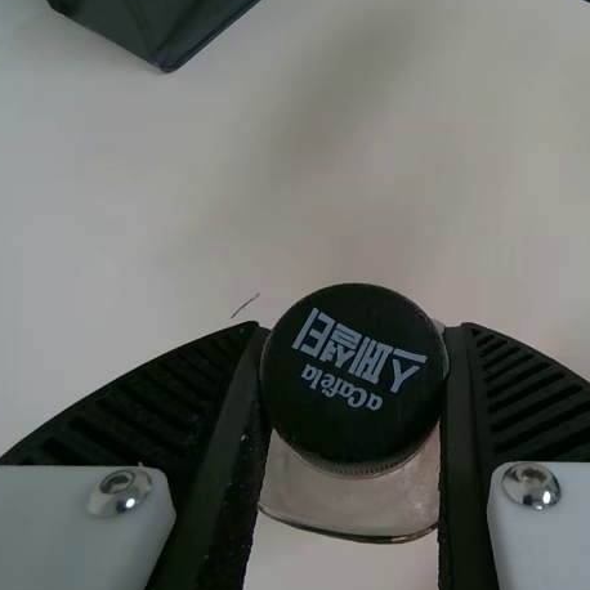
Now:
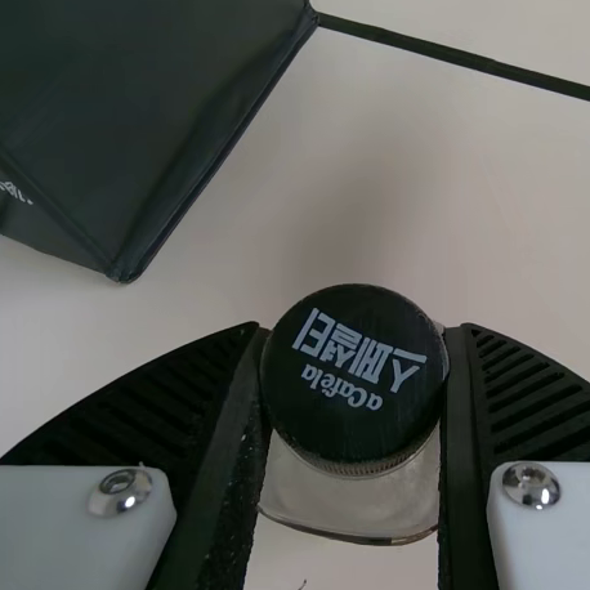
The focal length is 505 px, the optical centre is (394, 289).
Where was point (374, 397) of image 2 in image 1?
moved
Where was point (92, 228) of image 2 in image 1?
[145, 11]
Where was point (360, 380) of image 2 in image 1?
moved
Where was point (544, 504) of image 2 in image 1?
on the gripper
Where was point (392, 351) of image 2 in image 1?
moved
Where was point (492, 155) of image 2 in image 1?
[489, 31]
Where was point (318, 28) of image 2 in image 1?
out of view
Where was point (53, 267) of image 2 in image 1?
[109, 52]
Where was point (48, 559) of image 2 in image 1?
on the gripper
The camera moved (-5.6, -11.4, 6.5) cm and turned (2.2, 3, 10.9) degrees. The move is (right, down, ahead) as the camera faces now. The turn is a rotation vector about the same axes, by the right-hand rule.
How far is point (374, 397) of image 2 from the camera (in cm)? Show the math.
In image 1: it moved, so can't triangulate
Depth ≈ 10.2 cm
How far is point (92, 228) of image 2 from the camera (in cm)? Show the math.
In image 1: (145, 11)
Lens distortion: small
Corrected for the turn = (145, 11) rotated by (-2.2, -3, -10.9) degrees = (69, 82)
Parallax in y = 82 - 228 = -146 px
Pixels from centre = 82 - 289 = -207 px
Depth = (focal length · move down - pixels from centre · move ahead) / parallax = (505 · (-11.4) - (-207) · 6.5) / (-146) = (-5757 - (-1345.5)) / (-146) = -4411.5 / (-146) = 30.2 cm
